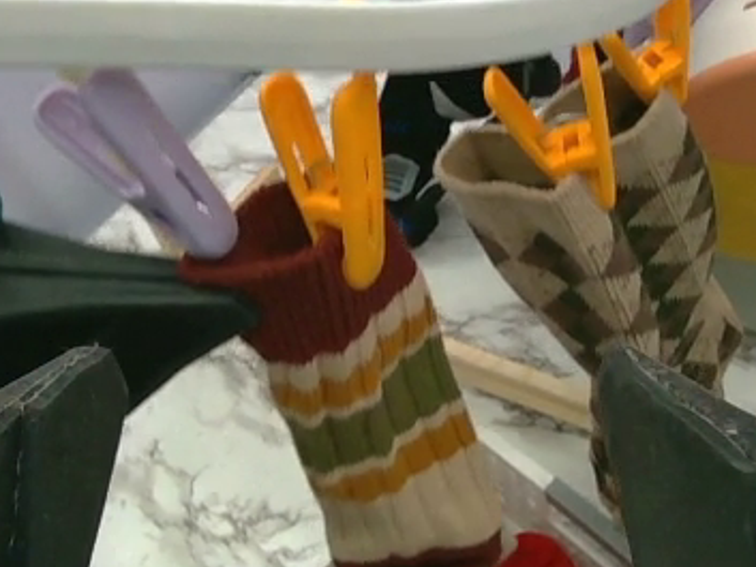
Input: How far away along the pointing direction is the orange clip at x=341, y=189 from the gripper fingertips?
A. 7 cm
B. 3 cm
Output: A
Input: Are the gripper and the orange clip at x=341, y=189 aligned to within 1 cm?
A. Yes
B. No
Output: B
